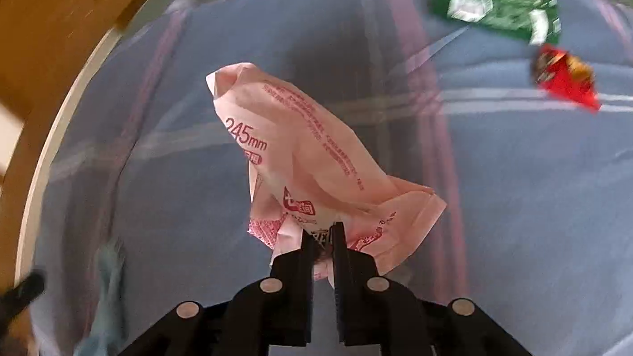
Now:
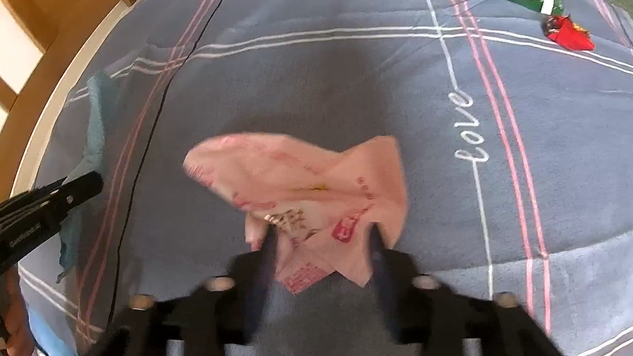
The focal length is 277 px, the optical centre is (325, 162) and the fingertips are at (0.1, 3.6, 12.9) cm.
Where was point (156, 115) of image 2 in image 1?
[110, 214]
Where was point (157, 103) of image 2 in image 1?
[110, 203]
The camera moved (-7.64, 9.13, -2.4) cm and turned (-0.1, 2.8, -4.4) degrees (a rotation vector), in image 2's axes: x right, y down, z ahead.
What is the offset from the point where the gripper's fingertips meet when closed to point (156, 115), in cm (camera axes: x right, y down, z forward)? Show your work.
Same point in image 1: (110, 214)
Lens distortion: too large to triangulate
Depth: about 24.7 cm
Right of the camera: about -17.8 cm
Down from the camera: about -4.9 cm
Offset = (right, down, depth) - fingertips = (-17.8, -4.9, 24.7) - (0.1, 3.6, 12.9) = (-17.9, -8.5, 11.8) cm
Between the fingers? no
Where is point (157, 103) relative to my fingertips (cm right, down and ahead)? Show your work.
Same point in image 1: (110, 203)
Lens distortion: too large to triangulate
Depth: about 25.5 cm
Right of the camera: about -18.2 cm
Down from the camera: about -6.4 cm
Offset = (right, down, depth) - fingertips = (-18.2, -6.4, 25.5) - (0.1, 3.6, 12.9) = (-18.3, -10.0, 12.6) cm
Between the fingers? no
